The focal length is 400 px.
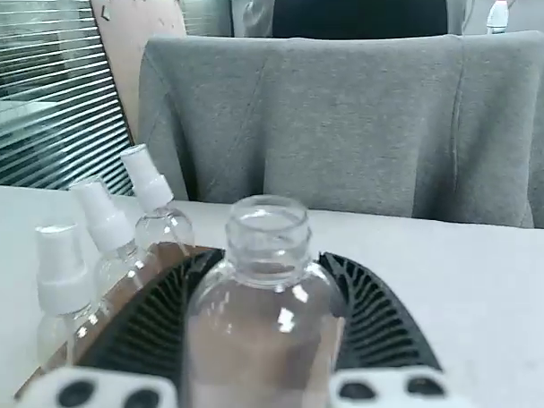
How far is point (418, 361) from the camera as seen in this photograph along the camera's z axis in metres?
0.082

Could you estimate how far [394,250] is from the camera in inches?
16.64

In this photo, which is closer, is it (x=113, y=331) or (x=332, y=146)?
(x=113, y=331)

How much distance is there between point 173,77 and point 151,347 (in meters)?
0.453

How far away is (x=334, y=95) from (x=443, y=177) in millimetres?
180

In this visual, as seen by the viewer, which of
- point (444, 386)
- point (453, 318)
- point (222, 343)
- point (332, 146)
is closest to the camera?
point (444, 386)

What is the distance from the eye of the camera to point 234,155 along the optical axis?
51.7 cm

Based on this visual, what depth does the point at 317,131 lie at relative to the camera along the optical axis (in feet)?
1.507

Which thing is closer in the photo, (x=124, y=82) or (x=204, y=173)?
(x=204, y=173)

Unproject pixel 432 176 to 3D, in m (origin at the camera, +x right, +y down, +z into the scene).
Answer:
(0.199, -0.034, 0.498)

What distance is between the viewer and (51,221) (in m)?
0.504

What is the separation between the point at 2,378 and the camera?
29.2 cm

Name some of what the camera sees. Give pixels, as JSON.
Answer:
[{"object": "clear open-necked bottle", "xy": [263, 301]}]

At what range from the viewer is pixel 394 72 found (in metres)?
0.423

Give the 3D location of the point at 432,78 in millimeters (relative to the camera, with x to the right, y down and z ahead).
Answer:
(170, -134, 427)

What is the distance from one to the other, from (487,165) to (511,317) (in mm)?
201

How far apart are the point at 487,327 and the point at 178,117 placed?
413mm

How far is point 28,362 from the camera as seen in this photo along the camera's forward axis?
0.305 meters
